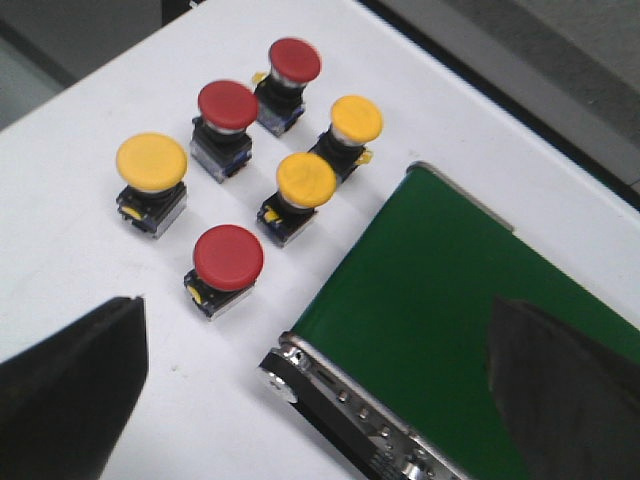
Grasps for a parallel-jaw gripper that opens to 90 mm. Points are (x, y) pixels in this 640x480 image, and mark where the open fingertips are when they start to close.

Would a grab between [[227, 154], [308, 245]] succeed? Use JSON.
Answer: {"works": false, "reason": "blocked"}

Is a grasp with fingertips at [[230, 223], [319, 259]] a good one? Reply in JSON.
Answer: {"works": false, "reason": "slips"}

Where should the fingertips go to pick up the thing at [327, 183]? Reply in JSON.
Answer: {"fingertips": [[254, 181], [335, 221]]}

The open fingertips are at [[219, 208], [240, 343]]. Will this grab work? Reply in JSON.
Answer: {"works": true}

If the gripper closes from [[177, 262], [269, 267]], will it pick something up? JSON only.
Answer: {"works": true}

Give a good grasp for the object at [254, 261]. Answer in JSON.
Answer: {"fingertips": [[173, 259], [272, 286]]}

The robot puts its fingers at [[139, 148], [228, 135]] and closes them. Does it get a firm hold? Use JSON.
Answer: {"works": false, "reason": "finger_hits_object"}

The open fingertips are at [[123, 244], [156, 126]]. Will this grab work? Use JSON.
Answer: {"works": true}

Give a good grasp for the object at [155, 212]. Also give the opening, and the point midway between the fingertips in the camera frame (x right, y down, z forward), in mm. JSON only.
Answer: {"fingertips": [[99, 187], [203, 184]], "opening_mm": 60, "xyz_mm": [-103, -20, 303]}

